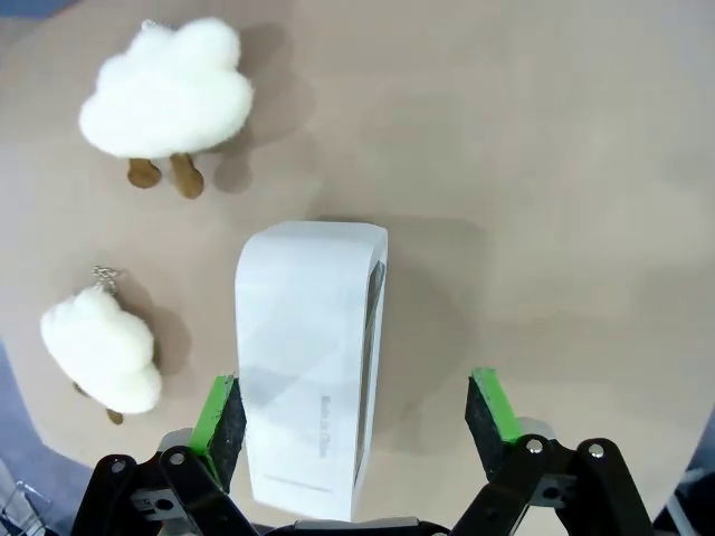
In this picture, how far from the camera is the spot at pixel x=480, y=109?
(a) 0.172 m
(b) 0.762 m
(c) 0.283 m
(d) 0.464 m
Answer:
(a)
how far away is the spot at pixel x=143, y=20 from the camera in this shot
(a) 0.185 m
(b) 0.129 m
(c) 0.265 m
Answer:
(a)
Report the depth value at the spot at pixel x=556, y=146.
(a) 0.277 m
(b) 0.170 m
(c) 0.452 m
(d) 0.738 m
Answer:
(b)
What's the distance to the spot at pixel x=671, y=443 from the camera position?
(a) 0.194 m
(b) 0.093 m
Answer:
(a)
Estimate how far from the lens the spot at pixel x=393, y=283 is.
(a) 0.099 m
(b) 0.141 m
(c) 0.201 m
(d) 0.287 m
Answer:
(c)
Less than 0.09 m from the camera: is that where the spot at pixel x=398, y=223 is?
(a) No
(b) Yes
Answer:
(a)
